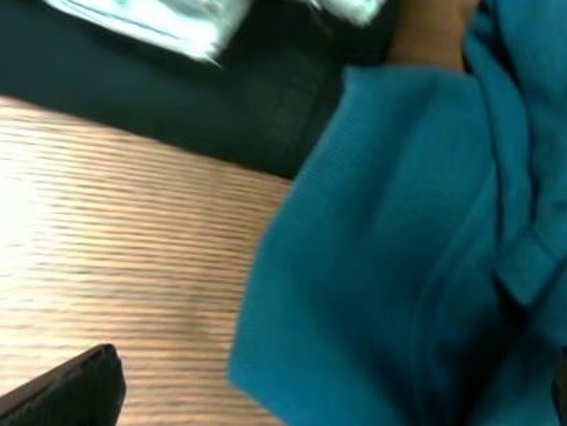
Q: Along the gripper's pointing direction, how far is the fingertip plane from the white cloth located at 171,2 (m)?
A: Close to 0.036 m.
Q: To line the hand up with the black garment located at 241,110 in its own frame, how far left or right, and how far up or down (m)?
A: Move 0.030 m to the left and 0.039 m up.
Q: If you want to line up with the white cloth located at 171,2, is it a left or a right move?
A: Left for the white cloth located at 171,2.
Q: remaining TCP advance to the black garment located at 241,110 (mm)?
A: About 66 mm, forward only.
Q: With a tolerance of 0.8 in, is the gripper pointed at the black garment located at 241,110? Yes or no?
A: No.
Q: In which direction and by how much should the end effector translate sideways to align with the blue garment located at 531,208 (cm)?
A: Looks like 6.6 cm to the right.
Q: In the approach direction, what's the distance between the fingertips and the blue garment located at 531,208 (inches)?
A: 2.7 in ahead.
